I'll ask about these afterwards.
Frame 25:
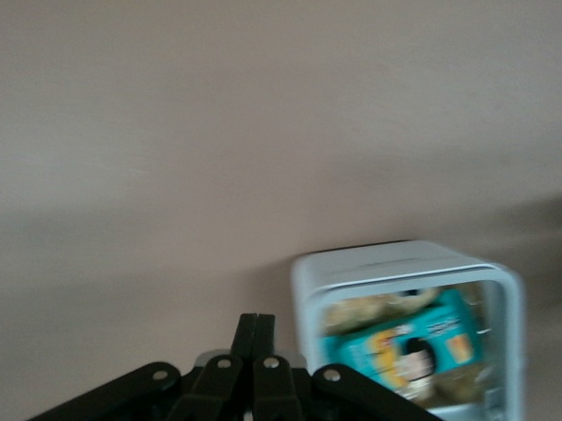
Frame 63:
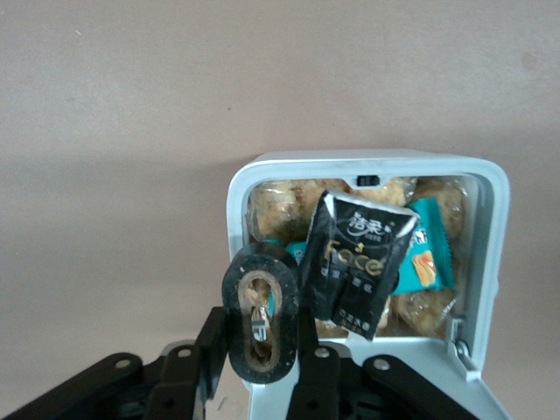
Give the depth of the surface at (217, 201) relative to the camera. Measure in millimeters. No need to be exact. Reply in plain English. The distance between the lens and the surface at (217, 201) is 297 millimetres.
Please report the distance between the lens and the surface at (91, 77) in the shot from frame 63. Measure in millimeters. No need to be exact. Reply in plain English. In camera coordinates, the surface at (91, 77) in the shot from frame 63 has a depth of 272 millimetres.
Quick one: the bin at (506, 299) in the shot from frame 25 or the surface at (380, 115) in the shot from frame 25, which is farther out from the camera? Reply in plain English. Between the bin at (506, 299) in the shot from frame 25 and the surface at (380, 115) in the shot from frame 25, the one that lies farther from the camera is the surface at (380, 115) in the shot from frame 25.
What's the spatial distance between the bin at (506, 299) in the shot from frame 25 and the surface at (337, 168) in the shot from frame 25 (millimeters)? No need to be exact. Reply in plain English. The distance of the bin at (506, 299) in the shot from frame 25 from the surface at (337, 168) in the shot from frame 25 is about 173 millimetres.
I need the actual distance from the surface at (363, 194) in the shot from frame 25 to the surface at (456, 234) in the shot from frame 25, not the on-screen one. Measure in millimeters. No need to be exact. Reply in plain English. The surface at (456, 234) in the shot from frame 25 lies at a distance from the surface at (363, 194) in the shot from frame 25 of about 102 millimetres.
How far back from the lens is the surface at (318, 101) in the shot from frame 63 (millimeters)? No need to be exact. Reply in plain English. The camera sees the surface at (318, 101) in the shot from frame 63 at a depth of 274 millimetres.
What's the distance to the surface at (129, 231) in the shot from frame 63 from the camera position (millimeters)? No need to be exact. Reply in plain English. The distance from the camera to the surface at (129, 231) in the shot from frame 63 is 306 millimetres.
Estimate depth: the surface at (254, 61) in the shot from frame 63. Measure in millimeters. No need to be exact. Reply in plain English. The camera's distance to the surface at (254, 61) in the shot from frame 63 comes out to 267 millimetres.
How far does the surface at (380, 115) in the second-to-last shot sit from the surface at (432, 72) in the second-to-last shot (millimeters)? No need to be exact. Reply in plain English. From the surface at (432, 72) in the second-to-last shot to the surface at (380, 115) in the second-to-last shot it is 62 millimetres.
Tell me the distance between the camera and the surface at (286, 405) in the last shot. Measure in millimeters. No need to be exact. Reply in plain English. In camera coordinates, the surface at (286, 405) in the last shot has a depth of 200 millimetres.
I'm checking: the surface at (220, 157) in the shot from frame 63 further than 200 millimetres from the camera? Yes.
